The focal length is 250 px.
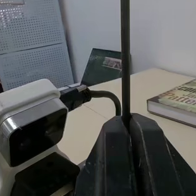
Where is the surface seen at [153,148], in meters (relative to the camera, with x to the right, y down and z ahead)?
(0.016, 0.014, 0.070)

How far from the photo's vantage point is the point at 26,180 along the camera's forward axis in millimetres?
162

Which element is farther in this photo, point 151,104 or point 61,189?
point 151,104

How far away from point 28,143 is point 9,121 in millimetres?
20

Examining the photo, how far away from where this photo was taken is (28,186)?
158 mm

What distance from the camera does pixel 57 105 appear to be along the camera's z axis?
6.07 inches

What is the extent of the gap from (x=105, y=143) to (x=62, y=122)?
0.094m

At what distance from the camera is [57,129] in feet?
0.542

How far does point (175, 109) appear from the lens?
0.603 m

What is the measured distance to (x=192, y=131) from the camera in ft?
1.751

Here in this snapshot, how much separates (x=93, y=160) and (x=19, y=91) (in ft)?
0.323

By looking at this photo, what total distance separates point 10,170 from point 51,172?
0.086 feet

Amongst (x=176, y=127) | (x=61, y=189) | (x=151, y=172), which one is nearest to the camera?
(x=151, y=172)

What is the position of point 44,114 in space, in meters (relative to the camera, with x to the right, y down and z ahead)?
(-0.031, 0.009, 0.147)

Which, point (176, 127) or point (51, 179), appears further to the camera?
point (176, 127)

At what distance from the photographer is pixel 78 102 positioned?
7.14 inches

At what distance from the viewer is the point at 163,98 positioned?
0.675 metres

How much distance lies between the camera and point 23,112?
0.145m

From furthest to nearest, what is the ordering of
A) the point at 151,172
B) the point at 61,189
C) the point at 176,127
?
the point at 176,127, the point at 61,189, the point at 151,172

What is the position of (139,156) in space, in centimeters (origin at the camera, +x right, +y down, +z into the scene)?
(1.2, 1.7, 7.1)

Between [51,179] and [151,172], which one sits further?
[51,179]

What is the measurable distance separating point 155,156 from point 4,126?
0.321ft
